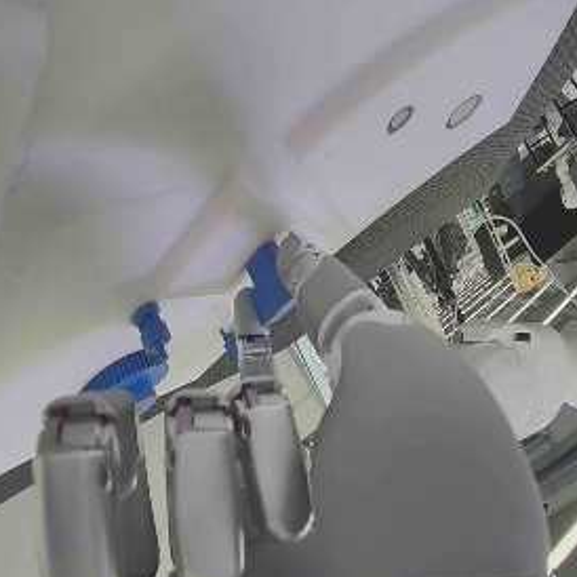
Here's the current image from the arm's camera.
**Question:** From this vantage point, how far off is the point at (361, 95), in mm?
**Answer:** 92

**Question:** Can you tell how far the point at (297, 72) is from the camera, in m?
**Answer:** 0.072

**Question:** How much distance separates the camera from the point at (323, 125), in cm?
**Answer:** 9.7

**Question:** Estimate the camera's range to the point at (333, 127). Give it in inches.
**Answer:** 4.0

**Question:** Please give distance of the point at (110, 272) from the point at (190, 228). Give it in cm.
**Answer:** 3.1

